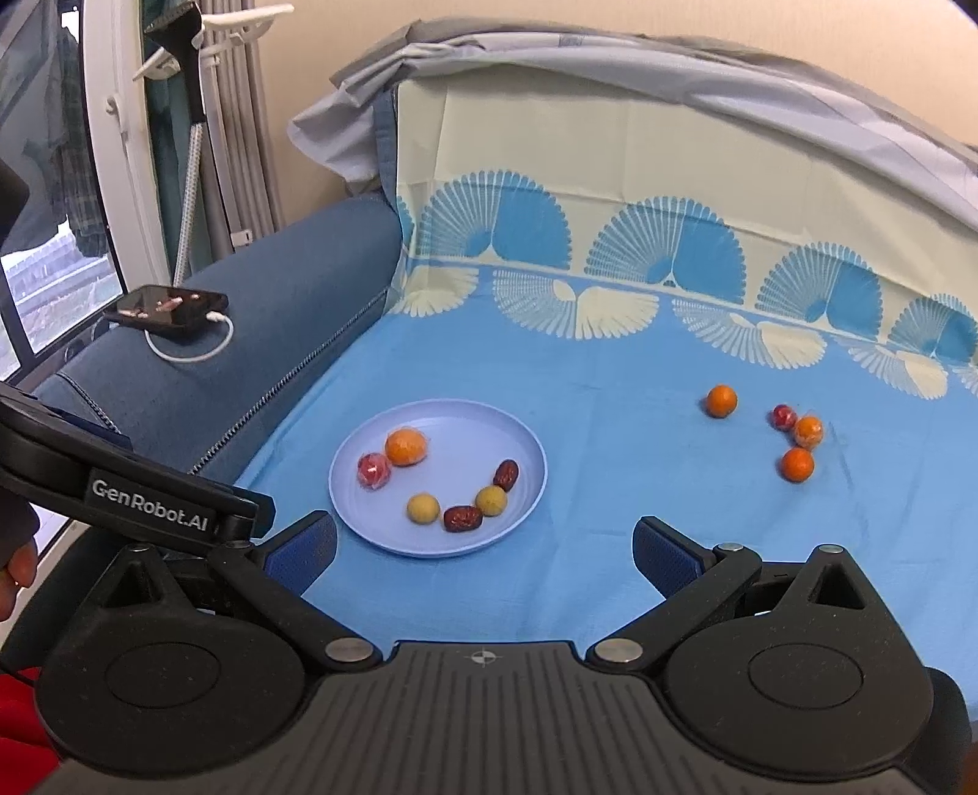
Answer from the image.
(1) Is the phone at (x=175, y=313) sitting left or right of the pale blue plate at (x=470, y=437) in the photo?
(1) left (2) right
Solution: 1
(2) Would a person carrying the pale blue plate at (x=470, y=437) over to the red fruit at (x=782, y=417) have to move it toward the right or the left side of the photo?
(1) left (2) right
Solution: 2
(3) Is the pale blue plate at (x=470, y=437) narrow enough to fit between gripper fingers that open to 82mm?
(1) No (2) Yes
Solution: 1
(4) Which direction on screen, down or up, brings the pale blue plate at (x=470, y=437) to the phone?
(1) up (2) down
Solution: 1
